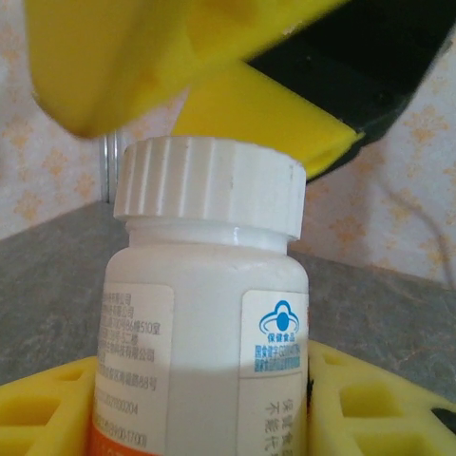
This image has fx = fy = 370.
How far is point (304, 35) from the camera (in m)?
0.121
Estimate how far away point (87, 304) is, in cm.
45.0
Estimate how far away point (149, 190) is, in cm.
6.9
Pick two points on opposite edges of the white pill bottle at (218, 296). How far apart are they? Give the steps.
Actual span ≈ 4.2 cm
Opposite edges: (103, 296), (308, 296)
Span in the image = 308 - 103 = 205 px
